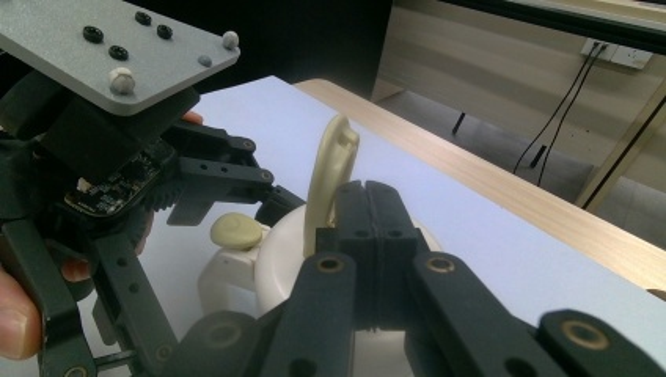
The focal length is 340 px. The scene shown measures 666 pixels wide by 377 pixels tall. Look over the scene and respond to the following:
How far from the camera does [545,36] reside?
1.153 m

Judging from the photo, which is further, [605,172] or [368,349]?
[605,172]

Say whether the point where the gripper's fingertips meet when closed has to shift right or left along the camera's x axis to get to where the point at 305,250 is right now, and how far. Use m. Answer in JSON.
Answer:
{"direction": "left", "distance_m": 0.018}

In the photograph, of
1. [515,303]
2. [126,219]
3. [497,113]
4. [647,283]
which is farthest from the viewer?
[497,113]

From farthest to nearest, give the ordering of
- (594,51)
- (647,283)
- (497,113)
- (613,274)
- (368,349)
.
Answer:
(497,113) → (594,51) → (647,283) → (613,274) → (368,349)

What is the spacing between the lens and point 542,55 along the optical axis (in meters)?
1.184

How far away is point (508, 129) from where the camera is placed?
4.548 ft

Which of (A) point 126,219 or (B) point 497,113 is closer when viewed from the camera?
(A) point 126,219

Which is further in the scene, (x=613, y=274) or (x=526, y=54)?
(x=526, y=54)

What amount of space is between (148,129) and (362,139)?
33.0 centimetres

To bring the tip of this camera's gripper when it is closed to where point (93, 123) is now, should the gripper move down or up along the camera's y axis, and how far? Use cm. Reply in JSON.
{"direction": "up", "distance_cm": 2.5}

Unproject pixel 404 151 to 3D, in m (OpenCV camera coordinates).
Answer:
(0.086, -0.043, 0.407)

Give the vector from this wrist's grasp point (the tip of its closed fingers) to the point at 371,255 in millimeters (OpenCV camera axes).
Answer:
(0, 8, -36)

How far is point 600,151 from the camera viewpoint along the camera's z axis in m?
1.219

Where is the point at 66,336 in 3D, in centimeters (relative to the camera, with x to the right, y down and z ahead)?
(-7.6, 4.3, 9.7)

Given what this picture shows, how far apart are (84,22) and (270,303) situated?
0.100 meters

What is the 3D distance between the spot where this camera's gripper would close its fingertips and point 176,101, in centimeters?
7.1

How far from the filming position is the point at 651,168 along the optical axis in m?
1.144

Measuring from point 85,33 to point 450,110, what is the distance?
2.124m

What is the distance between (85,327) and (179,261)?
2.73 inches

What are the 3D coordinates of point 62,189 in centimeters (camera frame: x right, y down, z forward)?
(-9.2, 0.0, 11.6)

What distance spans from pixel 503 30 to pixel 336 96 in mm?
995

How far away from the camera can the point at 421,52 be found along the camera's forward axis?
147.9 cm

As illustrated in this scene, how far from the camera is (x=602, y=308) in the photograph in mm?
257

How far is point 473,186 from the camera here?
0.404 meters

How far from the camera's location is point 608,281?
277 millimetres

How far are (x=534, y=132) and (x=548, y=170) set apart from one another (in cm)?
39.4
